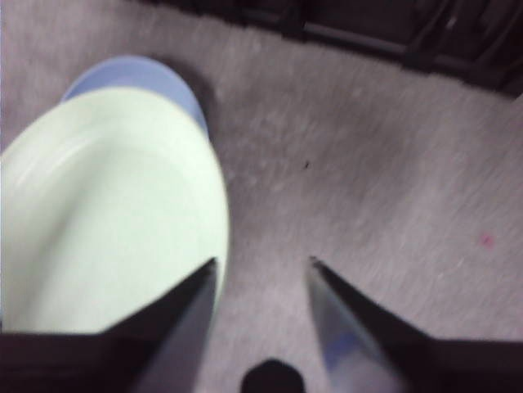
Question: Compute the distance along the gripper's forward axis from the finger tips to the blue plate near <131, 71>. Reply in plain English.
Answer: Close to 0.293 m.

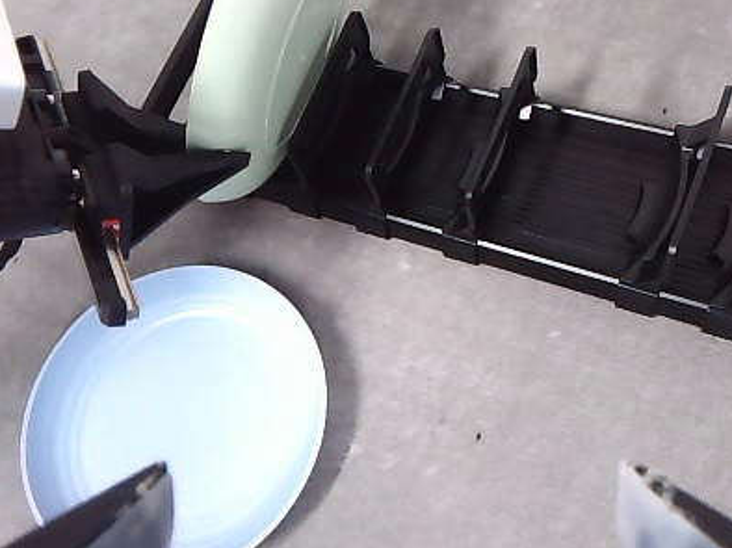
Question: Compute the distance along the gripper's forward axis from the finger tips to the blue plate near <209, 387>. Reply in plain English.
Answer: Close to 0.381 m.

